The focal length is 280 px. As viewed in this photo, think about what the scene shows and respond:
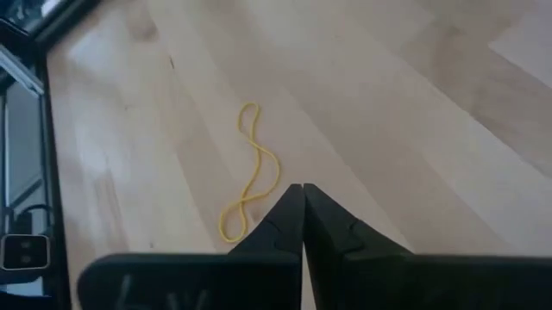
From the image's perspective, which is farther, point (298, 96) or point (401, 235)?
point (298, 96)

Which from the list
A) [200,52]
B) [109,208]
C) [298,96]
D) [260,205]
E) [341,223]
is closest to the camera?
[341,223]

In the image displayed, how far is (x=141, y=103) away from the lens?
1.211ft

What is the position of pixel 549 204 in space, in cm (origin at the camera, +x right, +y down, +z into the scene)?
(16.8, 3.1, 17.0)

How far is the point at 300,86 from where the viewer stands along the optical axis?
275mm

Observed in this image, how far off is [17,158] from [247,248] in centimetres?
56.1

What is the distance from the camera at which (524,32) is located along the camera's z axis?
8.19 inches

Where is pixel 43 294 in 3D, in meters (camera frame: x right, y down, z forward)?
(-0.260, 0.159, 0.313)

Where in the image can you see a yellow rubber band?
(260, 164)

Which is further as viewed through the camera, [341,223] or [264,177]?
[264,177]

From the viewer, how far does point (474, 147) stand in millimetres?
196

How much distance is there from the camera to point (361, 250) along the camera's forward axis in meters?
0.062

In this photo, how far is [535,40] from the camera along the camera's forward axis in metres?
0.203

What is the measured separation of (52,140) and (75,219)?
0.549ft

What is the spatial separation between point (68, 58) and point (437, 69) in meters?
0.590

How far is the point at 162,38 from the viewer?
0.400 meters

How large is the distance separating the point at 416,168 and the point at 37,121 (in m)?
0.566

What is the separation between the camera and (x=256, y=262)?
35mm
